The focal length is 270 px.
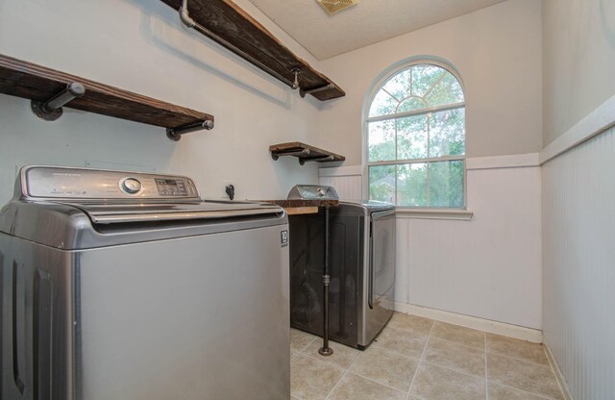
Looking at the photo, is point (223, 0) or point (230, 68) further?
point (230, 68)

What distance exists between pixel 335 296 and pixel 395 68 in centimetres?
223

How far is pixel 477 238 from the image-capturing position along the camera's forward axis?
226 cm

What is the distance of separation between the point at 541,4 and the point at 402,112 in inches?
47.2

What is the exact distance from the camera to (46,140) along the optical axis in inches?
44.9

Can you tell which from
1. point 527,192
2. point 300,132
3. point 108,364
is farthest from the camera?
point 300,132

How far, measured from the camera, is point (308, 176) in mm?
2930

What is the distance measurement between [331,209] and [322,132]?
4.34 feet

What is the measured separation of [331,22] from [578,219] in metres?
2.26

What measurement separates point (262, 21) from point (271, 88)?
522mm

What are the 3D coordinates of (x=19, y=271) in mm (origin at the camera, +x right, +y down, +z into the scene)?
(-766, 191, 728)

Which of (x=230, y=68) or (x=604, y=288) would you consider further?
(x=230, y=68)

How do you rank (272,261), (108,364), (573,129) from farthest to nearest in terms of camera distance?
(573,129) → (272,261) → (108,364)

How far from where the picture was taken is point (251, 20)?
1.71 m

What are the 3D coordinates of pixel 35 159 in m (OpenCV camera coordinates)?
(-1.10, -0.17, 1.11)

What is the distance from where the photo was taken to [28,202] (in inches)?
33.1

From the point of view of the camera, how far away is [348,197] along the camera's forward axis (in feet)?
9.66

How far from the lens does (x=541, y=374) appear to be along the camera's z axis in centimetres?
167

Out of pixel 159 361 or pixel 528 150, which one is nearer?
pixel 159 361

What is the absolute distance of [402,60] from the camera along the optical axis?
2617 mm

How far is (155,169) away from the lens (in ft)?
4.94

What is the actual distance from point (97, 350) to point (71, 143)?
101 centimetres

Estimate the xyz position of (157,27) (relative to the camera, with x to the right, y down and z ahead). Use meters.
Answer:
(-0.84, -0.97, 1.54)
